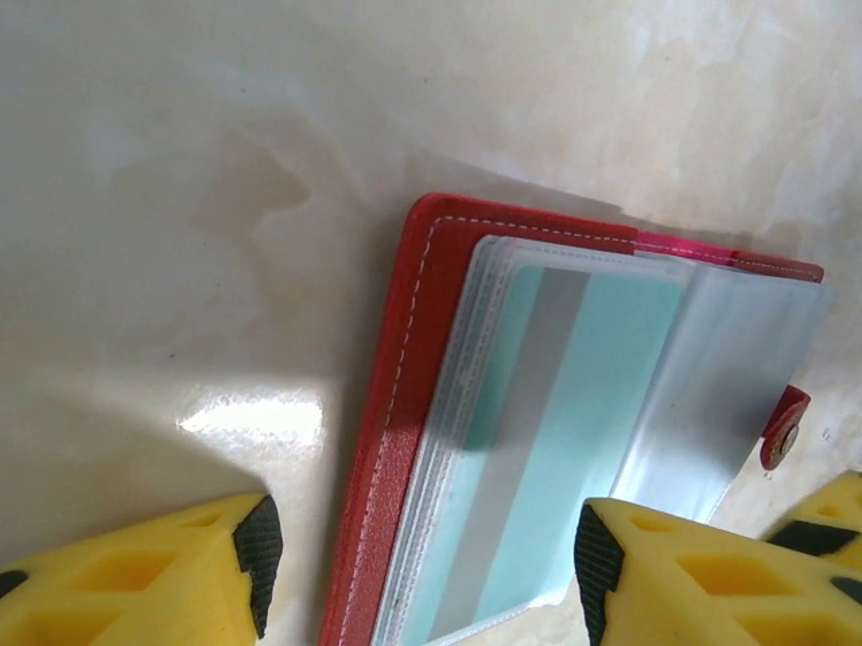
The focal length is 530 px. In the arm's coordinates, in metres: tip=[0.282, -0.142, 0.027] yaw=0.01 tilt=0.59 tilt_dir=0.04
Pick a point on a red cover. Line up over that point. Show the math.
Red cover: pixel (445, 228)
Where the gripper would land: (410, 502)
Gap right in the picture ≈ 0.009 m
Gap up in the picture ≈ 0.050 m
Picture right, in the arm's axes = (cos(yaw), sin(yaw)) = (cos(0.01), sin(0.01)) = (1.000, 0.010)
Picture up, in the arm's axes = (-sin(yaw), cos(yaw)) = (-0.010, 1.000)
Move = gap right × picture right + gap up × picture up = 0.009 × (1.000, 0.010) + 0.050 × (-0.010, 1.000) = (0.008, 0.050) m
New position = tip + move = (0.282, -0.142) + (0.008, 0.050) = (0.290, -0.092) m
Distance to move = √(0.008² + 0.050²) = 0.051 m
Lined up before the move (within 0.02 m)? 0.051 ≥ 0.02, so no
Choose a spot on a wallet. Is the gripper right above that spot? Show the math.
Wallet: pixel (567, 360)
Where the gripper would land: (410, 502)
Gap right in the picture ≈ 0.036 m
Gap up in the picture ≈ 0.021 m
Picture right, in the arm's axes = (cos(yaw), sin(yaw)) = (cos(0.01), sin(0.01)) = (1.000, 0.010)
Picture up, in the arm's axes = (-sin(yaw), cos(yaw)) = (-0.010, 1.000)
Move = gap right × picture right + gap up × picture up = 0.036 × (1.000, 0.010) + 0.021 × (-0.010, 1.000) = (0.036, 0.021) m
New position = tip + move = (0.282, -0.142) + (0.036, 0.021) = (0.318, -0.121) m
Distance to move = √(0.036² + 0.021²) = 0.042 m
Lined up (within 0.02 m)? 0.042 ≥ 0.02, so no
